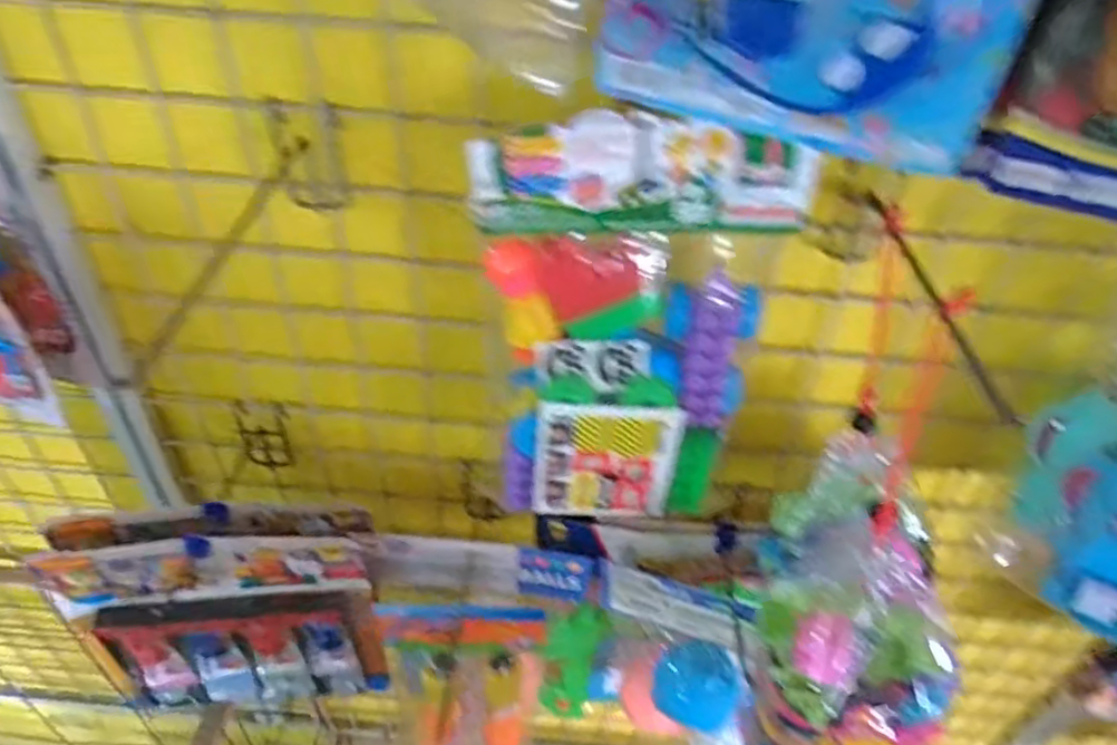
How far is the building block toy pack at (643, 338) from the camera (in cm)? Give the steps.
Edge pixels: (638, 109), (638, 519)
Actual size ≈ 25.2 cm
Size in the image = 519 − 109 = 410 px
Focal length ≈ 750 px
Depth = focal length × actual size ÷ size in the image = 750 × 25.2 ÷ 410 = 46.1 cm
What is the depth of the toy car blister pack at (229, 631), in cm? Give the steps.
Edge pixels: (54, 606), (370, 574)
Actual size ≈ 25.8 cm
Size in the image = √((370 − 54)² + (606 − 574)²) = 318 px
Depth = focal length × actual size ÷ size in the image = 750 × 25.8 ÷ 318 = 60.8 cm
